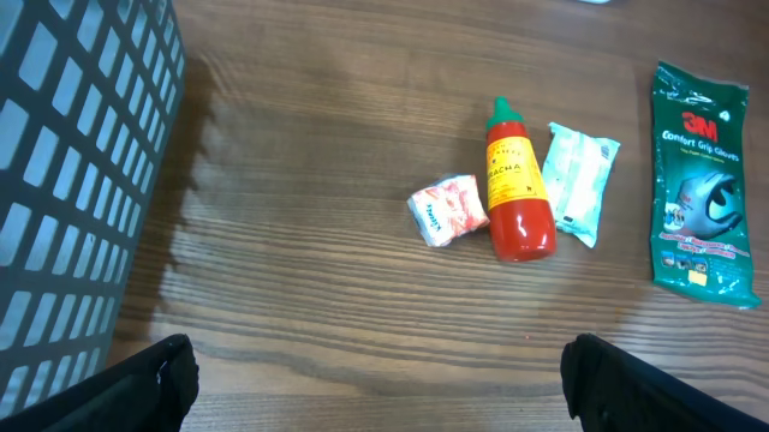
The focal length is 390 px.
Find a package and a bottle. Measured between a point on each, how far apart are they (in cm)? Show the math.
Package: at (580, 155), depth ≈ 41.6 cm
Bottle: at (519, 205), depth ≈ 36.4 cm
Gap across the image ≈ 10.1 cm
Depth gap = 41.6 − 36.4 = 5.2 cm
Straight-line distance = √(gap across the image² + depth gap²) = √(10.1² + 5.2²) = 11.4 cm
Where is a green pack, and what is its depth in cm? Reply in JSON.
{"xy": [701, 246], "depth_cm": 44.3}
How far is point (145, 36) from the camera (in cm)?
25.7
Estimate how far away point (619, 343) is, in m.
0.409
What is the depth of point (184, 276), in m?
0.346
